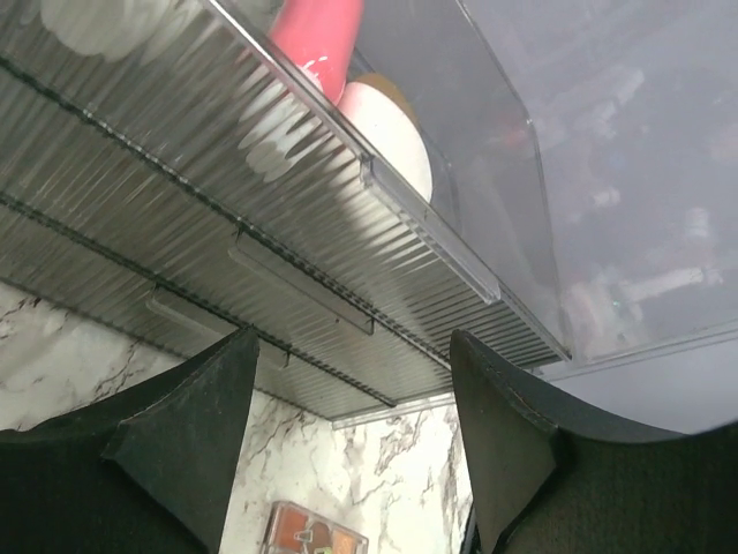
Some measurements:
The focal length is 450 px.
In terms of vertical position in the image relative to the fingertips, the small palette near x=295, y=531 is further down.
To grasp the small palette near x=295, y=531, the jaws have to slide left.
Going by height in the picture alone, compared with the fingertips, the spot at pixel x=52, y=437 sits lower.
